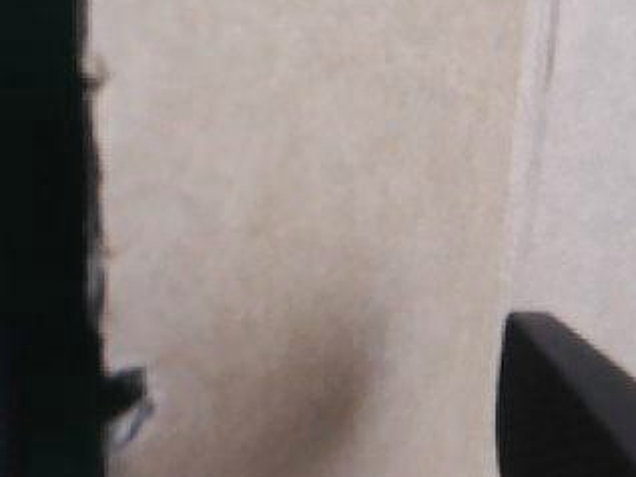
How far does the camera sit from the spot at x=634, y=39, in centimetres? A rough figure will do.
About 19 centimetres from the camera.
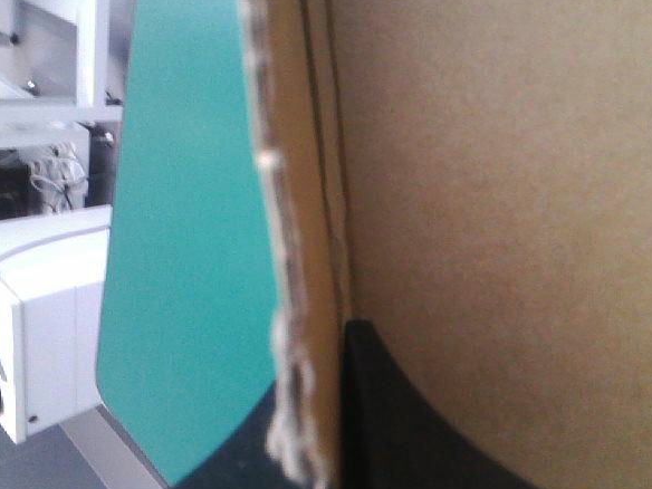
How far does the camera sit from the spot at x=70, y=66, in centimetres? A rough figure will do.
About 233 centimetres from the camera.
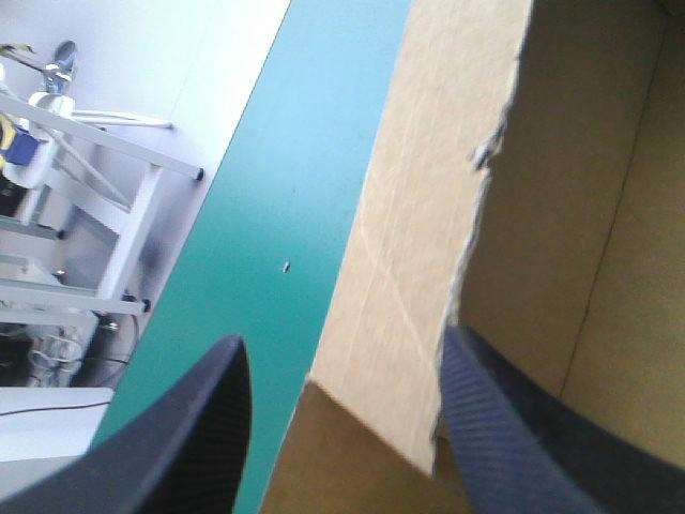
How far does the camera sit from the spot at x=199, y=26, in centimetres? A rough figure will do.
About 233 centimetres from the camera.
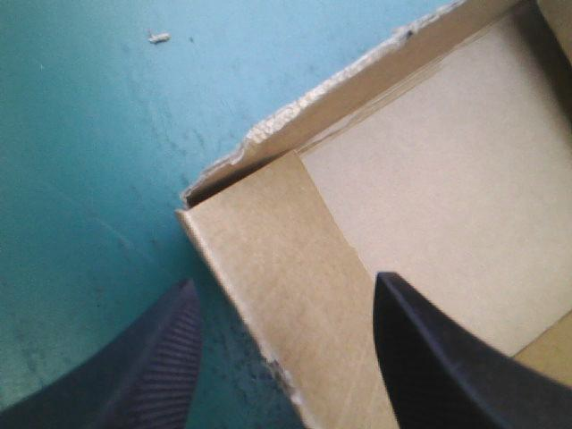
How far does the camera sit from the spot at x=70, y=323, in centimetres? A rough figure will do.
About 23 centimetres from the camera.
